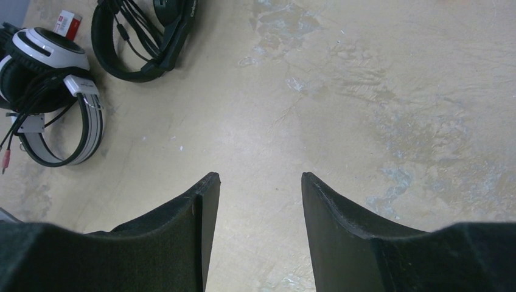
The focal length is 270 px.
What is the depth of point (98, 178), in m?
0.429
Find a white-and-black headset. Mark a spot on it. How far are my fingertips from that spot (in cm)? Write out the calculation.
Where the fingertips would meet: at (260, 177), depth ≈ 15.0 cm
White-and-black headset: at (45, 76), depth ≈ 38.1 cm
Forward = object depth − fingertip depth = 38.1 − 15.0 = 23.1 cm
Right of the fingertips ≈ -31.5 cm
Down from the fingertips ≈ -12.3 cm
Distance = √(forward² + right² + down²) = √(23.1² + (-31.5)² + (-12.3)²) = 41.0 cm
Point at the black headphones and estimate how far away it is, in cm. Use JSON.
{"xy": [163, 44], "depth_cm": 35.7}
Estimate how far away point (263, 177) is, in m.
0.332
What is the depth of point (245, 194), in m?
0.338
